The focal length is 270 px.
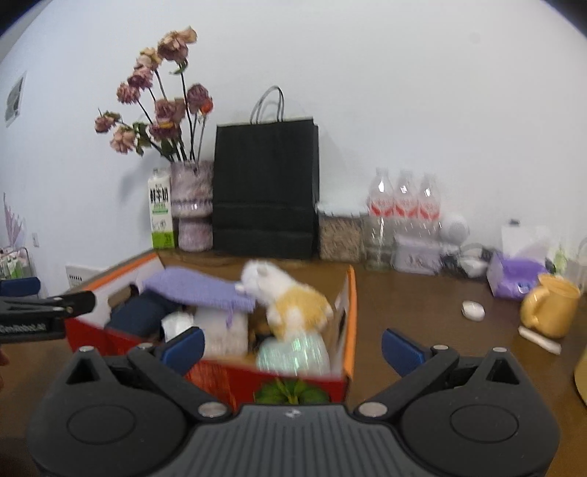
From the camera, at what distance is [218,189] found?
0.637m

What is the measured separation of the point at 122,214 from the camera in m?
0.853

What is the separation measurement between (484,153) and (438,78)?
23.7 centimetres

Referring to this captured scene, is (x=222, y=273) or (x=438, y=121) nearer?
(x=222, y=273)

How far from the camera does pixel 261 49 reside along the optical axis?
23.05 inches

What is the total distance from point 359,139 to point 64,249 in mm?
1387

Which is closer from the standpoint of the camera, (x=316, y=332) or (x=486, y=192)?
(x=316, y=332)

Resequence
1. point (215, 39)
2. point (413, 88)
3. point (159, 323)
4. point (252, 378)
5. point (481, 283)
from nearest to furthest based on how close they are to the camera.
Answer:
point (252, 378), point (159, 323), point (481, 283), point (413, 88), point (215, 39)

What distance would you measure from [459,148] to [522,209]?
0.266 meters

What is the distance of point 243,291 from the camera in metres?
0.333

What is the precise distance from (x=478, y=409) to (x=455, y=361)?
0.096 feet

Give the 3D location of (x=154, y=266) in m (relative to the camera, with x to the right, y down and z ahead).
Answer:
(-0.237, 0.002, 0.419)

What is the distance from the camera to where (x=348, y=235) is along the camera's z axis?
60.6 centimetres

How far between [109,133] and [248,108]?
0.587 m

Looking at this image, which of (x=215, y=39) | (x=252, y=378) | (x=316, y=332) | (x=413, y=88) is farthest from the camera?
(x=215, y=39)

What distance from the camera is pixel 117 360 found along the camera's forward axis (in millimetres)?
74

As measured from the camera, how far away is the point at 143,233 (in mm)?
854

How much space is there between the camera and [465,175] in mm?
590

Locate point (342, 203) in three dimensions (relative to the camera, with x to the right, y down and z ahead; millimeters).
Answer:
(123, -159, 690)

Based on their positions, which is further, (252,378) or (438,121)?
(438,121)

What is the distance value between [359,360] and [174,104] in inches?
24.41

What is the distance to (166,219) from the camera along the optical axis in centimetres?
70.9

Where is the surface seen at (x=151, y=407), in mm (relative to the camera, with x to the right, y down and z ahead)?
(-33, 33, 50)
